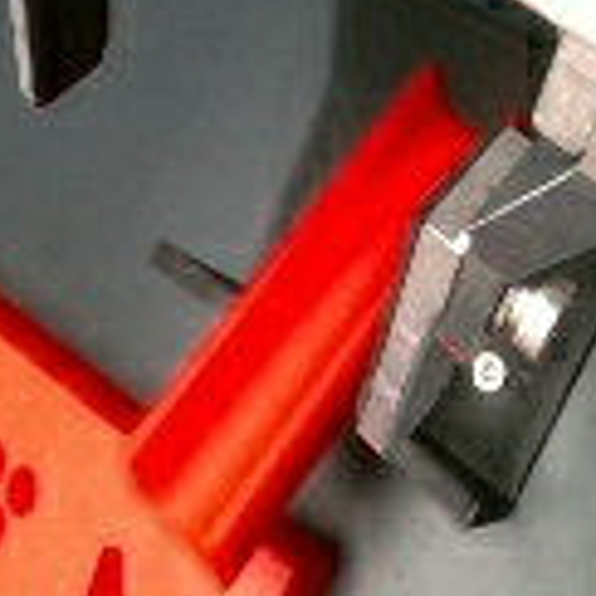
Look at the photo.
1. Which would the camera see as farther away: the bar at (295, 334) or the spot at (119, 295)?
The spot at (119, 295)
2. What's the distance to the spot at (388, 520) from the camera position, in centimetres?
29.4 centimetres
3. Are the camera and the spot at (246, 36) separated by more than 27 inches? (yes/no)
No
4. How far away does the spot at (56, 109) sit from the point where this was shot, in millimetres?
377 millimetres
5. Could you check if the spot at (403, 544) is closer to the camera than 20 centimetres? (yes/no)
No
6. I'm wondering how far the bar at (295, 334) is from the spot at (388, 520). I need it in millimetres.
83 millimetres
